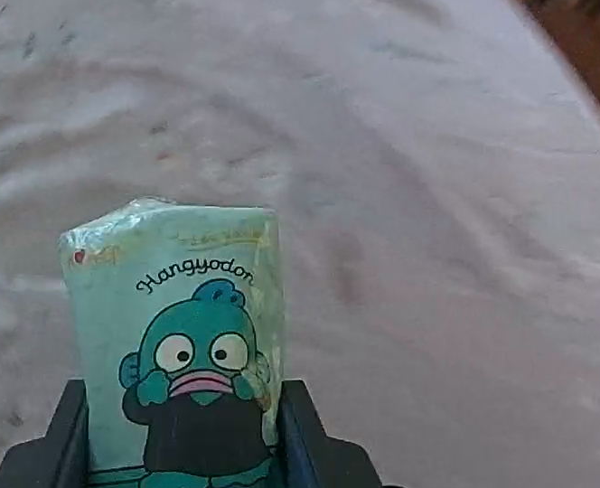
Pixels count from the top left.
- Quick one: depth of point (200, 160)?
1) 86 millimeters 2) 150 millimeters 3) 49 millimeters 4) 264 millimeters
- 4)
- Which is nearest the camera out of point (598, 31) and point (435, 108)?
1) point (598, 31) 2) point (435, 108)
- 2)
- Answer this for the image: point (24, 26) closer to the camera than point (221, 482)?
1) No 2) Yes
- 1)
